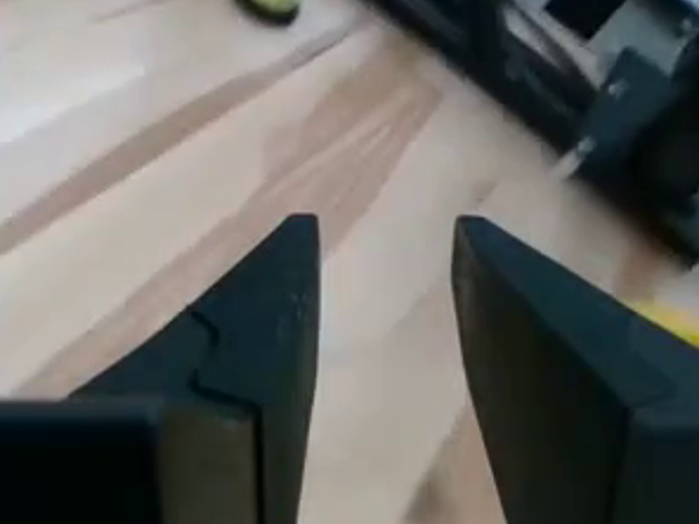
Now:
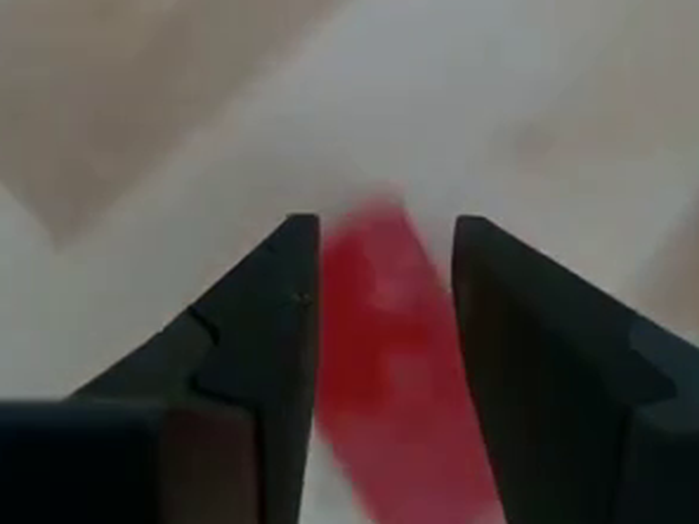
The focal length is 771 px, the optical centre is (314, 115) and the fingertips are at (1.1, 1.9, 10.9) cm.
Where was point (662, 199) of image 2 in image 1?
[380, 506]
